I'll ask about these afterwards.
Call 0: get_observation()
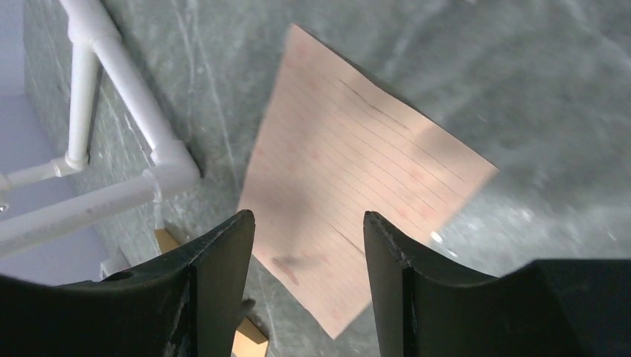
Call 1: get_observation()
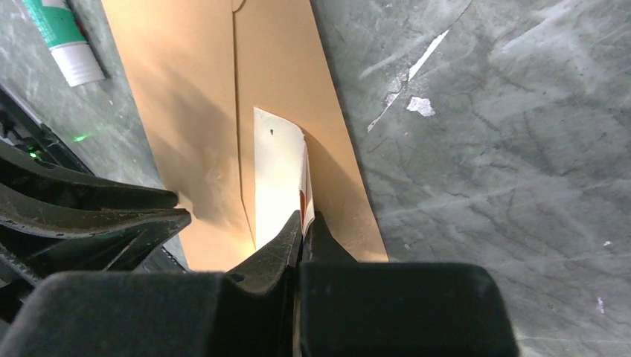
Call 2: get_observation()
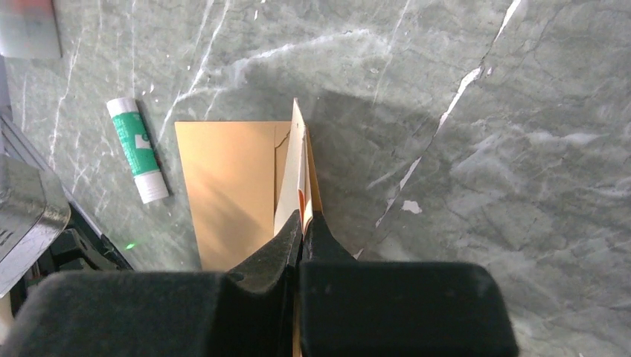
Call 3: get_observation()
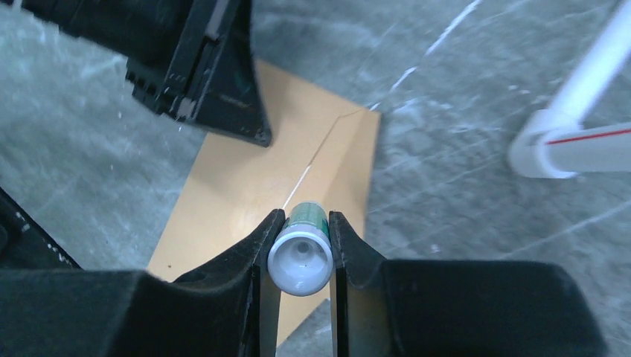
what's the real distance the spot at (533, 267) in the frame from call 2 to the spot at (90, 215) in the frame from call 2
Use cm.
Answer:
Around 43.8 cm.
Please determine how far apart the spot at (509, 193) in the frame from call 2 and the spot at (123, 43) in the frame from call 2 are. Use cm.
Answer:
Looks like 27.8 cm.
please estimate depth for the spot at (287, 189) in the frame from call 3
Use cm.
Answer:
26.7 cm.
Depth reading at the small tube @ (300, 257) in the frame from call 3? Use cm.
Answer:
Somewhere near 11.6 cm.
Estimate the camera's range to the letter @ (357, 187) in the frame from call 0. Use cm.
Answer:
Somewhere near 20.5 cm.
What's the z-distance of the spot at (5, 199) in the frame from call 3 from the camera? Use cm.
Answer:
Around 27.7 cm.
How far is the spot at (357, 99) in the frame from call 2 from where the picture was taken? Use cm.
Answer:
Its depth is about 14.9 cm.
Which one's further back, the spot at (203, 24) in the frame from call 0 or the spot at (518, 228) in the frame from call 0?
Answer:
The spot at (203, 24) in the frame from call 0, it's more distant.
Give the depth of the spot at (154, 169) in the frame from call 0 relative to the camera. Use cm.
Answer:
Roughly 29.6 cm from the viewpoint.
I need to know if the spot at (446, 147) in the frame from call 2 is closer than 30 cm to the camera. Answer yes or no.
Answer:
yes
